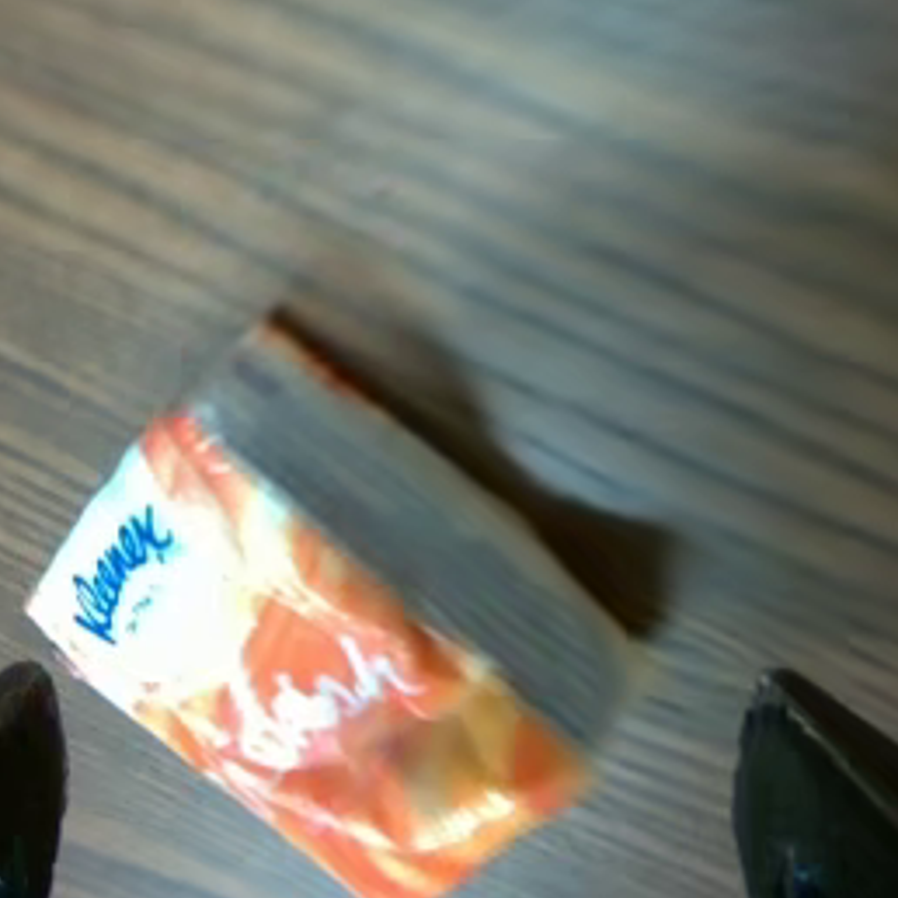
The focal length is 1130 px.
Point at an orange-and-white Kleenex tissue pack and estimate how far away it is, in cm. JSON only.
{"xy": [321, 614], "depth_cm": 13.8}
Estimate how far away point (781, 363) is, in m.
0.140
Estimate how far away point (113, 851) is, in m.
0.217
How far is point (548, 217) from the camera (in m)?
0.143
